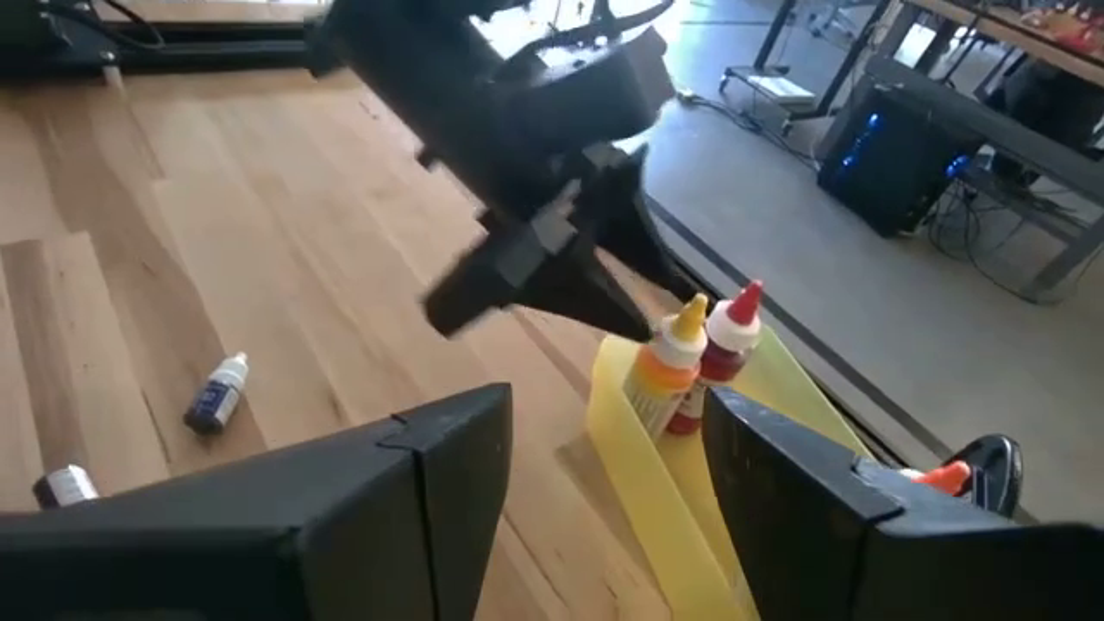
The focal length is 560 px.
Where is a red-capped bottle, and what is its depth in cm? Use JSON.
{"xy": [733, 326], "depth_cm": 31.1}
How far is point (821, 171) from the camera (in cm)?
275.0
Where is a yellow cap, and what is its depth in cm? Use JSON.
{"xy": [692, 316], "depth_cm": 29.1}
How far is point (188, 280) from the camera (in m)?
0.366
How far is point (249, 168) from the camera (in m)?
0.463
